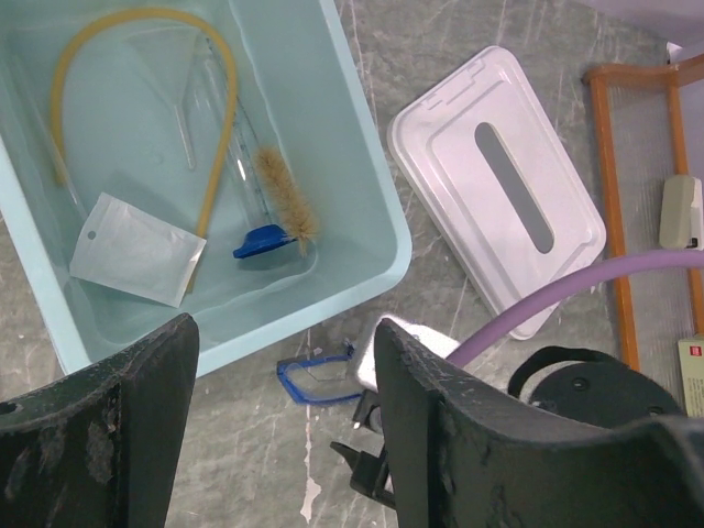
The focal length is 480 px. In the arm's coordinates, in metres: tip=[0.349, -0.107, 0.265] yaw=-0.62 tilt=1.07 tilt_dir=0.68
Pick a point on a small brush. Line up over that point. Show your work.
Small brush: pixel (288, 198)
Where the gripper would land: (157, 320)
Error right in the picture ≈ 0.085 m
Error up in the picture ≈ 0.095 m
Picture right, in the arm's axes = (cos(yaw), sin(yaw)) = (cos(-0.62), sin(-0.62)) = (0.814, -0.581)
Picture up, in the arm's axes = (-sin(yaw), cos(yaw)) = (0.581, 0.814)
Move = error right × picture right + error up × picture up = 0.085 × (0.814, -0.581) + 0.095 × (0.581, 0.814) = (0.124, 0.028) m
New position = tip + move = (0.349, -0.107) + (0.124, 0.028) = (0.473, -0.079) m
Distance to move = √(0.124² + 0.028²) = 0.127 m
Lined up to begin with (within 0.02 m)? 0.127 ≥ 0.02, so no
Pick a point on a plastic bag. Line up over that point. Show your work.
Plastic bag: pixel (133, 250)
Where the gripper would land: (157, 320)
Error right in the picture ≈ -0.025 m
Error up in the picture ≈ 0.049 m
Picture right, in the arm's axes = (cos(yaw), sin(yaw)) = (cos(-0.62), sin(-0.62)) = (0.814, -0.581)
Picture up, in the arm's axes = (-sin(yaw), cos(yaw)) = (0.581, 0.814)
Move = error right × picture right + error up × picture up = -0.025 × (0.814, -0.581) + 0.049 × (0.581, 0.814) = (0.008, 0.054) m
New position = tip + move = (0.349, -0.107) + (0.008, 0.054) = (0.357, -0.053) m
Distance to move = √(0.008² + 0.054²) = 0.055 m
Lined up to begin with (within 0.02 m)? 0.055 ≥ 0.02, so no
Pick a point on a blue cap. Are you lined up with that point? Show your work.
Blue cap: pixel (263, 239)
Where the gripper would land: (157, 320)
Error right in the picture ≈ 0.070 m
Error up in the picture ≈ 0.064 m
Picture right, in the arm's axes = (cos(yaw), sin(yaw)) = (cos(-0.62), sin(-0.62)) = (0.814, -0.581)
Picture up, in the arm's axes = (-sin(yaw), cos(yaw)) = (0.581, 0.814)
Move = error right × picture right + error up × picture up = 0.070 × (0.814, -0.581) + 0.064 × (0.581, 0.814) = (0.094, 0.011) m
New position = tip + move = (0.349, -0.107) + (0.094, 0.011) = (0.443, -0.096) m
Distance to move = √(0.094² + 0.011²) = 0.095 m
Lined up (within 0.02 m)? 0.095 ≥ 0.02, so no
